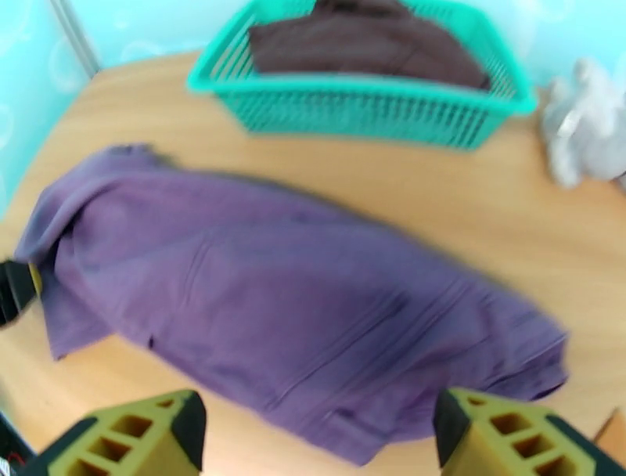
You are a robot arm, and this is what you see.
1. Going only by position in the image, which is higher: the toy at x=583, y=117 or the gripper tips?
the toy at x=583, y=117
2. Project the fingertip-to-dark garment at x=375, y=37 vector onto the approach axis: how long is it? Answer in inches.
11.3 inches
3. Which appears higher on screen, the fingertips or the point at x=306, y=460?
the fingertips
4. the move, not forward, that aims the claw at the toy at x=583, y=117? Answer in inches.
11.2 inches to the right, then 3.9 inches up
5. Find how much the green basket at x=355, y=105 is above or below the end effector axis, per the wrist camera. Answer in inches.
2.8 inches up
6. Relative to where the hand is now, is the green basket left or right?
right
